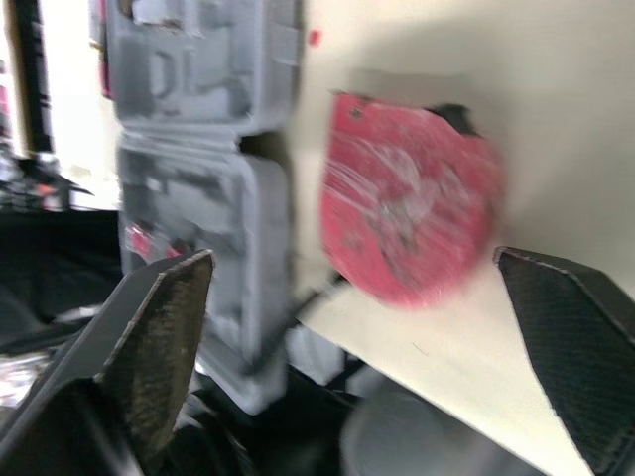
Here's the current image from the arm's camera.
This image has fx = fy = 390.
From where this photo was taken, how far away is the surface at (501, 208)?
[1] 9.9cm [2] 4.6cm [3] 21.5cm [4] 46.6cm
1
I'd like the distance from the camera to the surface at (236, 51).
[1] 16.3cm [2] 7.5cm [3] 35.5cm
1
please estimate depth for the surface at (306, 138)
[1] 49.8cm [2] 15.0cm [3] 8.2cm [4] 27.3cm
2
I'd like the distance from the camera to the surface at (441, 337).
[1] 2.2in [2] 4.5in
2
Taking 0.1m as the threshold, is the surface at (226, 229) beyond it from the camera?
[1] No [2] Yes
2
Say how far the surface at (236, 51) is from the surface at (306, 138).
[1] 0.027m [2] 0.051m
2
